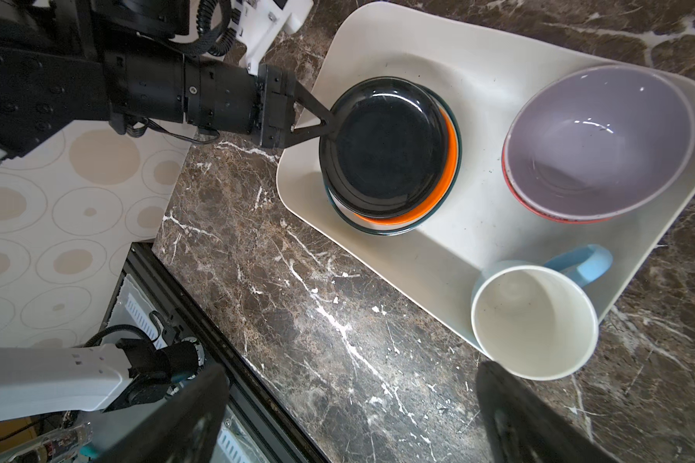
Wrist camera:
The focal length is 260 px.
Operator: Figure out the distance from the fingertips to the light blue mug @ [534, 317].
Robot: Approx. 26.7 centimetres.
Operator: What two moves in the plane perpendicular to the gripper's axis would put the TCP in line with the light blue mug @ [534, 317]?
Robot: 19.5 centimetres right; 11.4 centimetres down.
